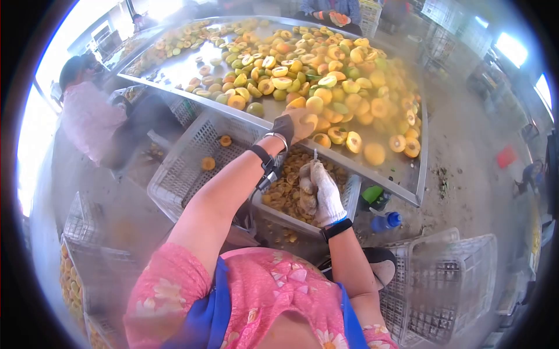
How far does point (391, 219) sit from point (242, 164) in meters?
0.64

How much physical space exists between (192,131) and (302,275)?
2.449 ft

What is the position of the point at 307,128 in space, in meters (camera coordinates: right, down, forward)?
(0.052, -0.119, 0.458)

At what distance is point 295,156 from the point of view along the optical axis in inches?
36.08

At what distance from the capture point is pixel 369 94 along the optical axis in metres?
0.54

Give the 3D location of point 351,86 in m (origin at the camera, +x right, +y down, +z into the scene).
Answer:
(0.203, -0.280, 0.498)

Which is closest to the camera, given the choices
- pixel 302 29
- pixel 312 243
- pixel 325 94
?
pixel 325 94

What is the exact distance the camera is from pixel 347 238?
350mm

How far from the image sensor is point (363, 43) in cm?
57.1

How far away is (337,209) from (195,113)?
3.396ft

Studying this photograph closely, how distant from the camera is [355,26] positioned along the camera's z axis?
0.86 metres

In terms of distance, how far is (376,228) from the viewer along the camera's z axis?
2.505 feet

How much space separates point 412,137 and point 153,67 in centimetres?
154.7

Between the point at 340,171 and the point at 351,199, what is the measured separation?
265mm

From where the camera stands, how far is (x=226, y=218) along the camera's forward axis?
0.985 feet

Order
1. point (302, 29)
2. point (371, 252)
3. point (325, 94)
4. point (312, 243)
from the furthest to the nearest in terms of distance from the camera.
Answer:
point (302, 29) > point (312, 243) > point (325, 94) > point (371, 252)

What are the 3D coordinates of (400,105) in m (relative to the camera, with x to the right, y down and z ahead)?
(0.420, -0.255, 0.536)

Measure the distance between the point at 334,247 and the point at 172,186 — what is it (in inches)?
30.44

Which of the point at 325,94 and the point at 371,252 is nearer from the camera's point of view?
the point at 371,252

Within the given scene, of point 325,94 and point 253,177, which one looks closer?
point 253,177

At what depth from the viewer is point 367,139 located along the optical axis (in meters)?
0.57

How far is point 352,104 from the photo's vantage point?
526 millimetres
